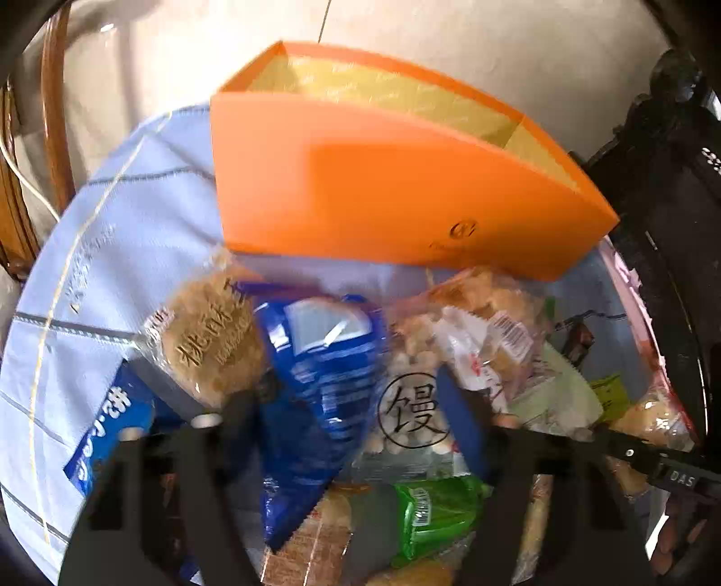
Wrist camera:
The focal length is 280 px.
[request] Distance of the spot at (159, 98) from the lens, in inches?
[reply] about 9.5 in
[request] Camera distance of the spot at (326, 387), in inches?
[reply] about 3.9 in
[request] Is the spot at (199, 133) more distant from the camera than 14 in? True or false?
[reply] false
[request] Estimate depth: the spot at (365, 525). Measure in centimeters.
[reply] about 11.1 cm
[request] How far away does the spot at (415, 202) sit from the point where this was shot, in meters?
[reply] about 0.153 m
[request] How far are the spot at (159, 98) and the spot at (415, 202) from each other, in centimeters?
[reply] about 40.0 cm
